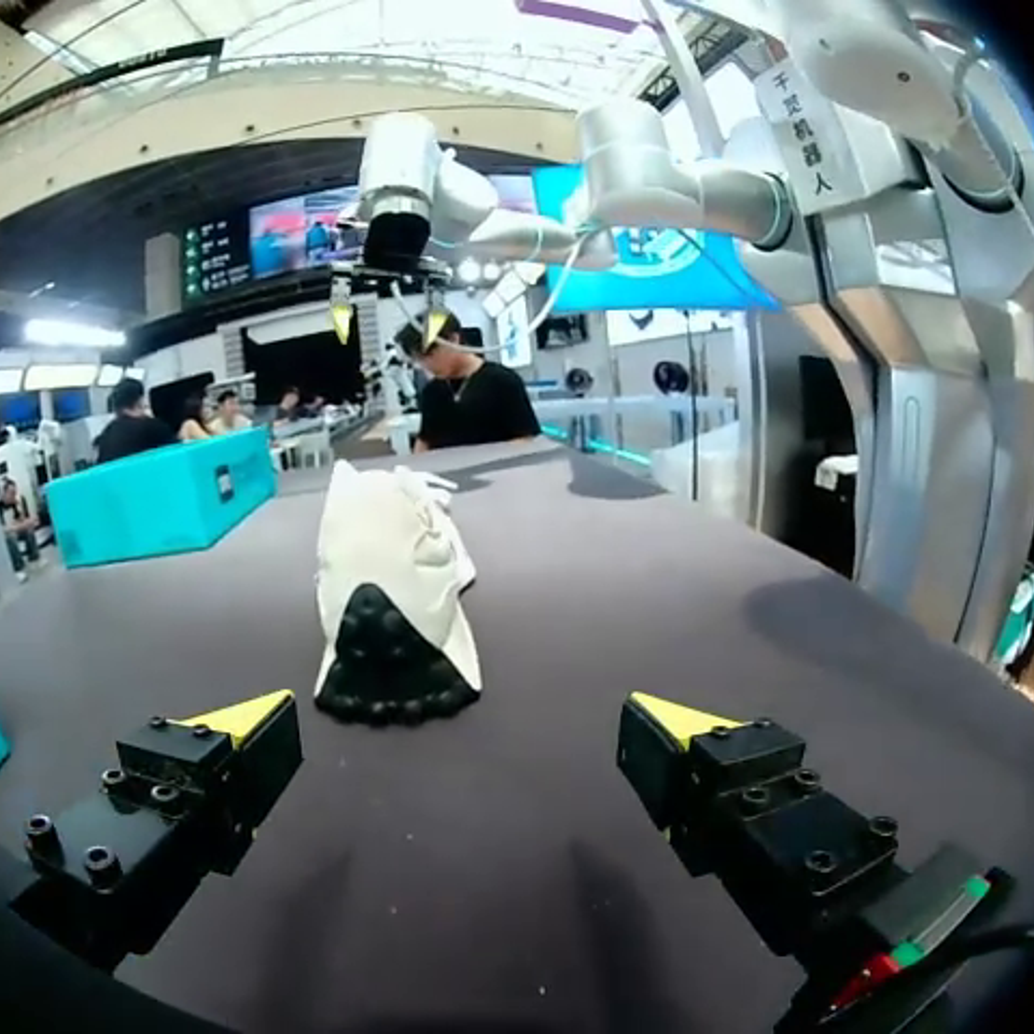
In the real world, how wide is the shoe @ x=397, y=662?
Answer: about 2.8 inches
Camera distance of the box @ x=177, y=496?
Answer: about 20.5 inches
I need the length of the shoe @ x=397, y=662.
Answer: about 5.0 inches
